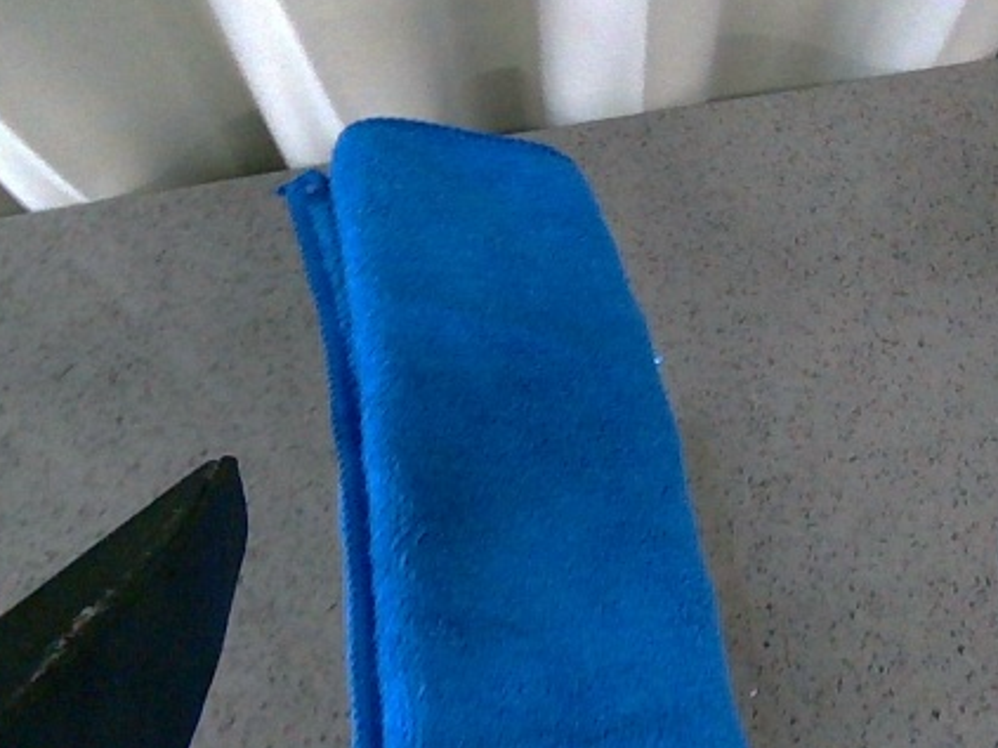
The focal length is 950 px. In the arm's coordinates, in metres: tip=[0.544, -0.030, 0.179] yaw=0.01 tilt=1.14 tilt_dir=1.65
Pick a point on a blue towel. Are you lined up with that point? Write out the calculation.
Blue towel: at (543, 706)
Going straight down, the gripper lands at: (641, 742)
Error right in the image ≈ -0.021 m
Error up in the image ≈ 0.005 m
Image right, in the arm's axes = (cos(yaw), sin(yaw)) = (cos(0.01), sin(0.01)) = (1.000, 0.010)
Image up, in the arm's axes = (-sin(yaw), cos(yaw)) = (-0.010, 1.000)
Move = error right × image right + error up × image up = -0.021 × (1.000, 0.010) + 0.005 × (-0.010, 1.000) = (-0.021, 0.005) m
Goal = tip + move = (0.544, -0.030) + (-0.021, 0.005) = (0.523, -0.025) m
Length of the move = √((-0.021)² + 0.005²) = 0.022 m
Lined up (within 0.02 m)? 0.022 ≥ 0.02, so no
